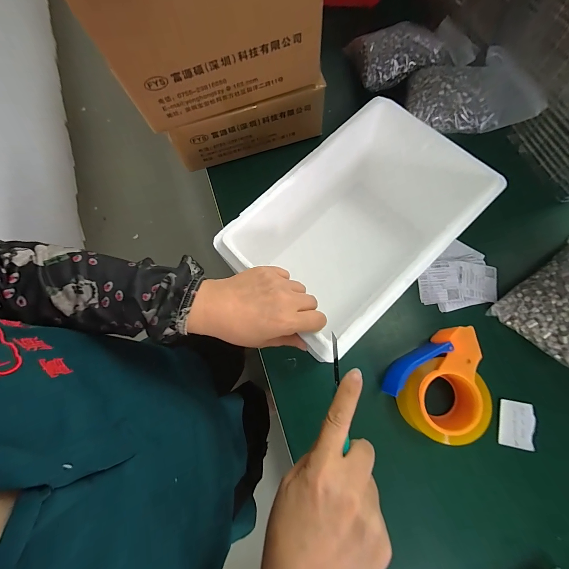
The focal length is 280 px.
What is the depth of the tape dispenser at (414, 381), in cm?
38.0
